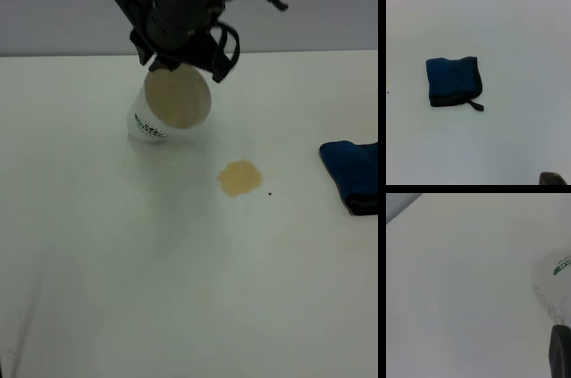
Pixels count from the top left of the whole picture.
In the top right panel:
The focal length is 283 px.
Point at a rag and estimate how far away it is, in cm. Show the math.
Position in the image: (453, 82)
Edge pixels: (429, 86), (481, 83)
Span in pixels = √((481 - 429)² + (86 - 83)²) = 52 px
True span ≈ 10.6 cm
Distance from the camera = focal length · true span / span in pixels = 283 · 10.6 / 52 = 57.7 cm
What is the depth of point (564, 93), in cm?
55.9
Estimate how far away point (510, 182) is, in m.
0.47
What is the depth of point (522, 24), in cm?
67.9
